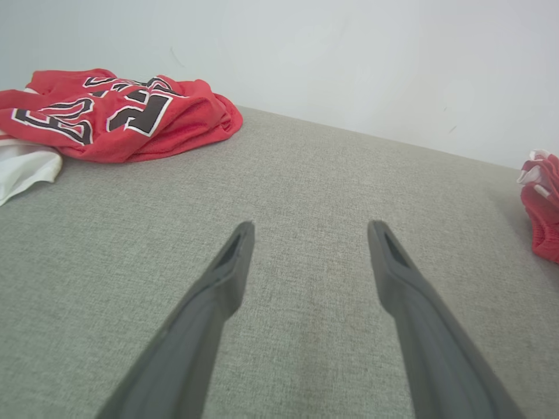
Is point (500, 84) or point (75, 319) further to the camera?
point (500, 84)

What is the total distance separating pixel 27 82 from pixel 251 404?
87.7cm

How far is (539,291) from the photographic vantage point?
0.655 ft

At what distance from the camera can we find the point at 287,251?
8.27 inches

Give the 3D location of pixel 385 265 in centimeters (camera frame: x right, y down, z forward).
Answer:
(3.2, 1.7, 8.2)

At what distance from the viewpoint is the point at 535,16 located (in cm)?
44.6

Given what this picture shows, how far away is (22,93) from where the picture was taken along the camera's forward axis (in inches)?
11.61

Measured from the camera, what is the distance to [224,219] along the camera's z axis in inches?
9.04

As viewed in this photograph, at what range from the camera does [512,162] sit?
0.580 m

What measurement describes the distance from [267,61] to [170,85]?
1.021 ft

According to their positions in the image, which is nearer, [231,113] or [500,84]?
[231,113]

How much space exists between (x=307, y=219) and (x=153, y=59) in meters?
0.568

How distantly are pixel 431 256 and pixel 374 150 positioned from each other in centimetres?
19.6

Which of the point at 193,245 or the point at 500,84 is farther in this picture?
the point at 500,84

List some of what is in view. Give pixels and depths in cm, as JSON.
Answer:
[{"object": "jersey", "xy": [110, 117], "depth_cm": 29.2}]

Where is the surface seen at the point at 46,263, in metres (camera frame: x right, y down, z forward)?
(-0.149, 0.035, 0.190)

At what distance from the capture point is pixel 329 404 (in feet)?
0.461

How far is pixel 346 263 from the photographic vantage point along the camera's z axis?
20.5cm
